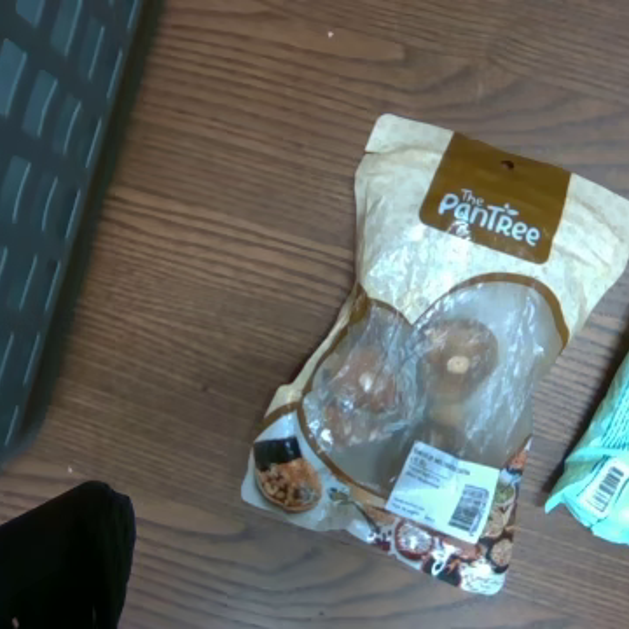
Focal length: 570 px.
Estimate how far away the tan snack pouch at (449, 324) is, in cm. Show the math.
Physical span ≈ 21.7 cm
Edge pixels: (367, 540), (515, 155)
Apparent span = √((515 - 367)² + (540 - 155)²) = 412 px
Distance from the camera = focal length · physical span / apparent span = 570 · 21.7 / 412 = 30.0 cm
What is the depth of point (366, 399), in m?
0.28
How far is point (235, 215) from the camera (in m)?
0.32
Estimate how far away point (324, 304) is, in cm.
31.7
